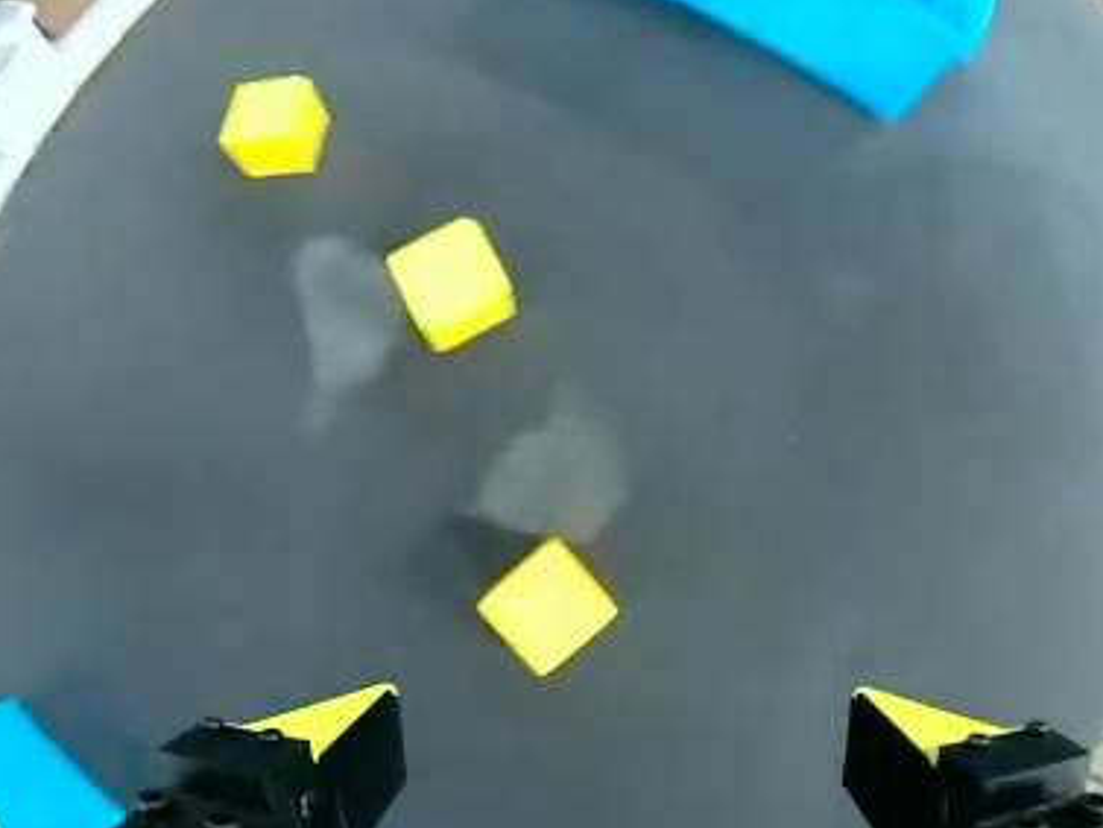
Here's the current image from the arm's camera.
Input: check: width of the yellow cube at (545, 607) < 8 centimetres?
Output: yes
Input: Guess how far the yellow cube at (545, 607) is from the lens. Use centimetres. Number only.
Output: 18.3
